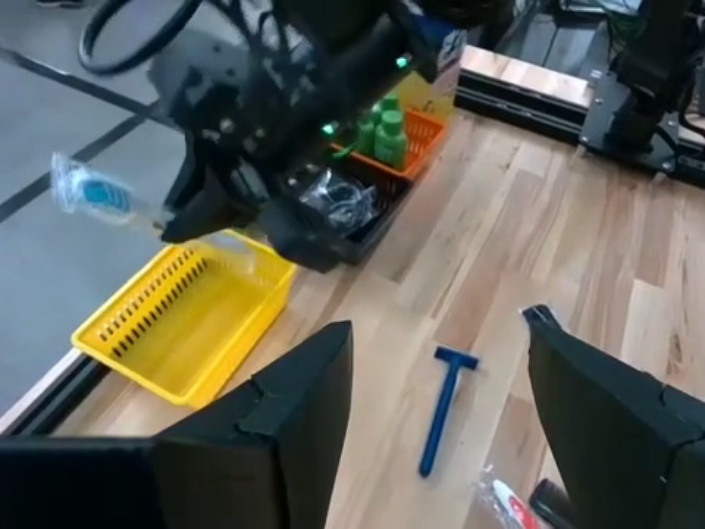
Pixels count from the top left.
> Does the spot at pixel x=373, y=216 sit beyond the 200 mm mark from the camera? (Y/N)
Y
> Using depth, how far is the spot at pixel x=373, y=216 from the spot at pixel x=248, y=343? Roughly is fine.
184 mm
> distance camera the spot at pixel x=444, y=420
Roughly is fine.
392 mm
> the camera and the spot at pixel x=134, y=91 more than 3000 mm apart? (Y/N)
N
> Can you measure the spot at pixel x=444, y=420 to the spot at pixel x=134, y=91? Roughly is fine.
2271 mm
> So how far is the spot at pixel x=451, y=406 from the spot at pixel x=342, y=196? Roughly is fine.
241 mm
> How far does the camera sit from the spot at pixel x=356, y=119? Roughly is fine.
303 mm
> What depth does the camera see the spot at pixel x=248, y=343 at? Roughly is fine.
422 mm
